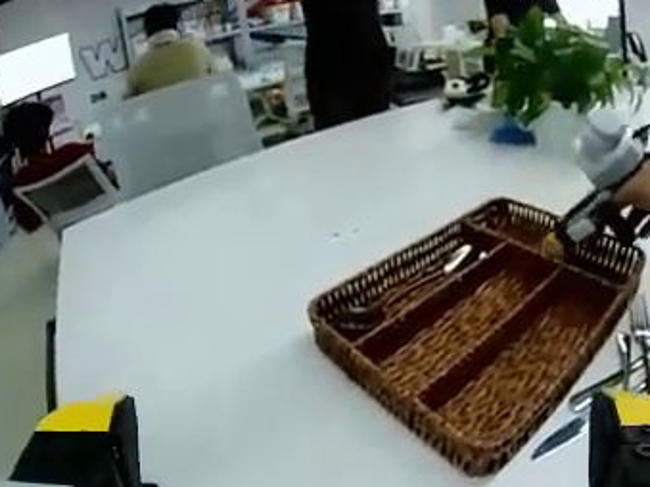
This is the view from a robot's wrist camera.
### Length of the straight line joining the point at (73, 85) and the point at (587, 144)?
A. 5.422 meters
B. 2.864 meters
A. 5.422 meters

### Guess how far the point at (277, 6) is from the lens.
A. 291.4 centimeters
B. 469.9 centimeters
B. 469.9 centimeters

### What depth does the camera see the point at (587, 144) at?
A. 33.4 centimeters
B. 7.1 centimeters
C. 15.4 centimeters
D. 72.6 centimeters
A. 33.4 centimeters

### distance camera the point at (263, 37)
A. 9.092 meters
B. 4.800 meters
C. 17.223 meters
B. 4.800 meters

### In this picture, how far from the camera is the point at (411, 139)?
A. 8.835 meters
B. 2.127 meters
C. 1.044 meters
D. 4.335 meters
C. 1.044 meters

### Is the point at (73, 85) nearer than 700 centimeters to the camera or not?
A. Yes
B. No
A. Yes

